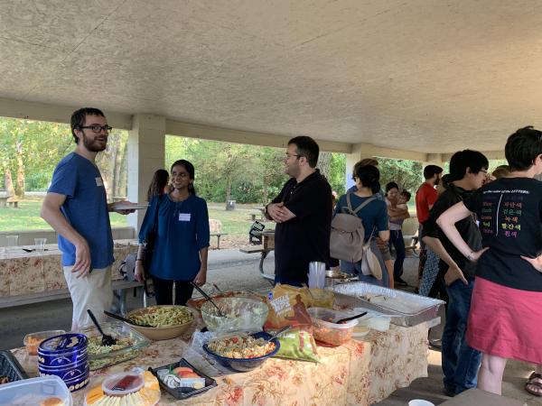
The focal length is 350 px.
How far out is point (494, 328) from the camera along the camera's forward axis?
1.63 meters

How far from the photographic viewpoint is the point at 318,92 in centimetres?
430

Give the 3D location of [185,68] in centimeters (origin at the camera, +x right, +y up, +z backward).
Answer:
(-84, 134, -351)

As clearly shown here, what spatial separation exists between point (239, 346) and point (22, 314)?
399cm

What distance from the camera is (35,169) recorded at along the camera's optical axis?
13.6 metres

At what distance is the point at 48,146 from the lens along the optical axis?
1310 centimetres

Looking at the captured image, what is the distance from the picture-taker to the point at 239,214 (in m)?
16.8

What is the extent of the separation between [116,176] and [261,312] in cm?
1593

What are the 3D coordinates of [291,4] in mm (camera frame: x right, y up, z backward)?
(123, 1206, -2148)

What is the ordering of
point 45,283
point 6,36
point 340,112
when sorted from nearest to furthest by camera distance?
point 6,36
point 45,283
point 340,112

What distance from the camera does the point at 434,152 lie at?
11172 millimetres

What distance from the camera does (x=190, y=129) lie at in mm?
6766

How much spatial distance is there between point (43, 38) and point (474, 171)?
10.8 ft

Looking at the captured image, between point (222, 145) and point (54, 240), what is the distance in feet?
47.6

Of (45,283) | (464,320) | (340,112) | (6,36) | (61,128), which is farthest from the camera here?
(61,128)

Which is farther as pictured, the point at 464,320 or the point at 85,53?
the point at 85,53

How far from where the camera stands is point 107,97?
489 centimetres

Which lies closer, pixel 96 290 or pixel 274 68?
pixel 96 290

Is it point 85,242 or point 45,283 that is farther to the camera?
point 45,283

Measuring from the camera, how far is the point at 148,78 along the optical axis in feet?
12.7

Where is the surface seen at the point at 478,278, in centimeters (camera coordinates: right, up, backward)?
(100, -36, -172)

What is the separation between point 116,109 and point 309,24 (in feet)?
14.0

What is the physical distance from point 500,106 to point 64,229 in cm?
536
